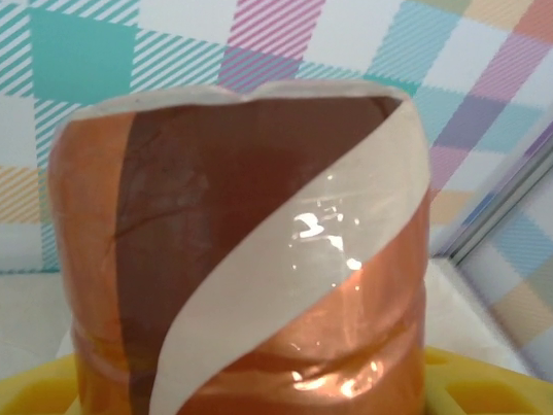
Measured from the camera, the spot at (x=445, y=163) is 660 mm away.
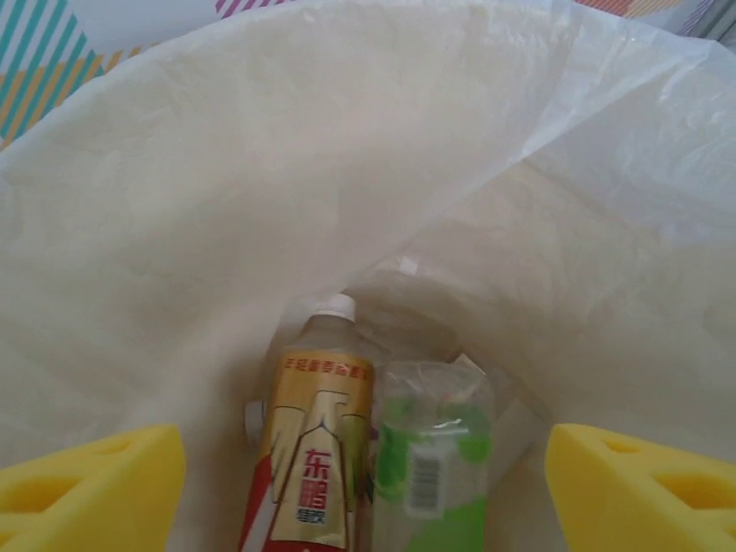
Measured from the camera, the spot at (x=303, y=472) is 251 mm away.
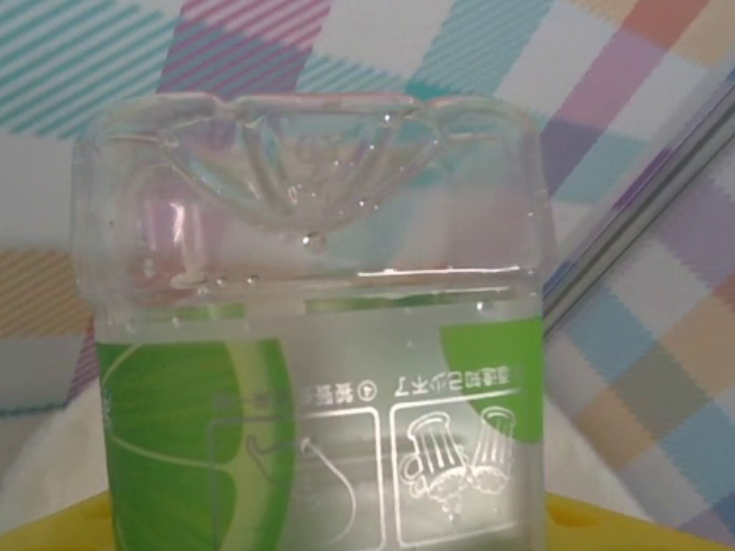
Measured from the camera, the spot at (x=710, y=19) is 565 mm away.
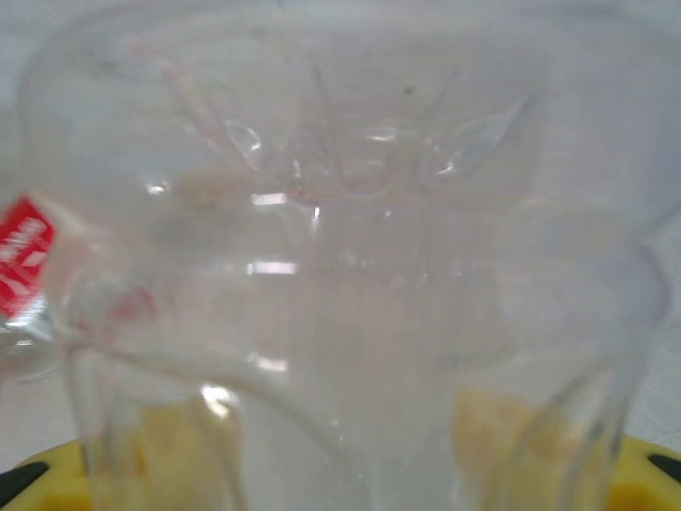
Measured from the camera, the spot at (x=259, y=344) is 205 mm away.
